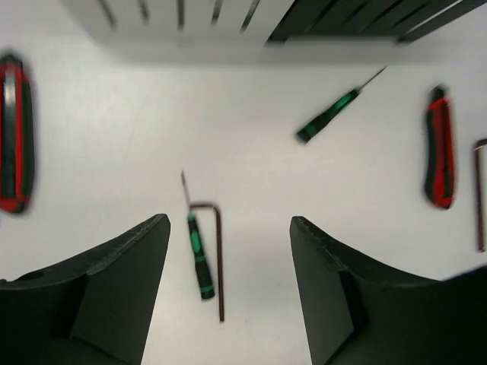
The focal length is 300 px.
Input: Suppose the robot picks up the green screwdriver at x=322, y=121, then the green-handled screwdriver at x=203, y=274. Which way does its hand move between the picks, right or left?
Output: Left.
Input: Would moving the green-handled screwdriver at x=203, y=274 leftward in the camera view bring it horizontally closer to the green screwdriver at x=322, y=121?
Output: No.
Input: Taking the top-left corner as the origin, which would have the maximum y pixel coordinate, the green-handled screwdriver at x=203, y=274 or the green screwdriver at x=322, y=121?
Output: The green-handled screwdriver.
